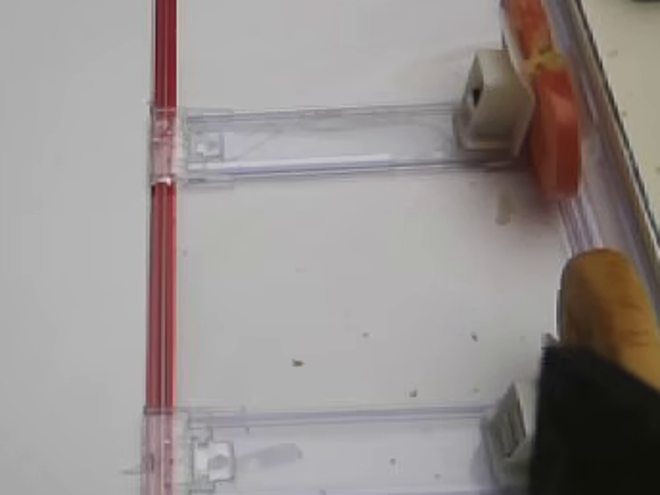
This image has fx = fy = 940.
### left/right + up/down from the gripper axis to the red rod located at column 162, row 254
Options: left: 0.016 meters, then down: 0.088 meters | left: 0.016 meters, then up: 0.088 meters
left: 0.016 meters, then down: 0.088 meters

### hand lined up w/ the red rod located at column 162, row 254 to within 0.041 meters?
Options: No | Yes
No

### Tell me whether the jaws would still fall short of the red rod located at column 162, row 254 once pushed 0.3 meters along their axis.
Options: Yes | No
No

